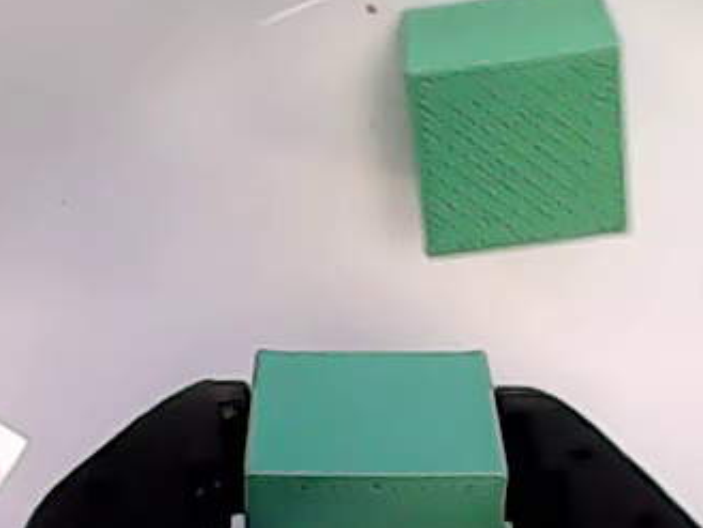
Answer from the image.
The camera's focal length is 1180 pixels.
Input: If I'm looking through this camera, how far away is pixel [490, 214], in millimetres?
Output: Depth: 114 millimetres.
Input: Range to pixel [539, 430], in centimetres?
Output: I'd estimate 10.3 centimetres.
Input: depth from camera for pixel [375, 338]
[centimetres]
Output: Approximately 14.8 centimetres.
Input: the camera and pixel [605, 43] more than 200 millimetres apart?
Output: no
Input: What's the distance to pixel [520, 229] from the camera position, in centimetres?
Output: Looks like 11.5 centimetres.
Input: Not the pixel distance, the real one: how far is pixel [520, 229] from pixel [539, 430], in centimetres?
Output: 2.2 centimetres or so.
